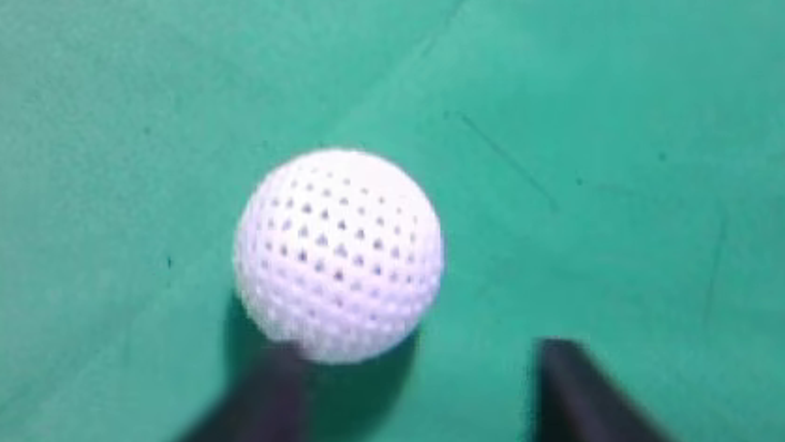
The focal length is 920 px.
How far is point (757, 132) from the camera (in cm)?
20.6
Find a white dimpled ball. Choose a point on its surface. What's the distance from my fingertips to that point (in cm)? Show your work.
Where the fingertips would meet: pixel (428, 412), depth ≈ 12.0 cm
White dimpled ball: pixel (338, 236), depth ≈ 15.4 cm
Forward = object depth − fingertip depth = 15.4 − 12.0 = 3.4 cm
Right of the fingertips ≈ -1.5 cm
Down from the fingertips ≈ -2.0 cm
Total distance = √(forward² + right² + down²) = √(3.4² + (-1.5)² + (-2.0)²) = 4.2 cm
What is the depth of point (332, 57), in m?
0.197
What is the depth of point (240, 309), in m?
0.194
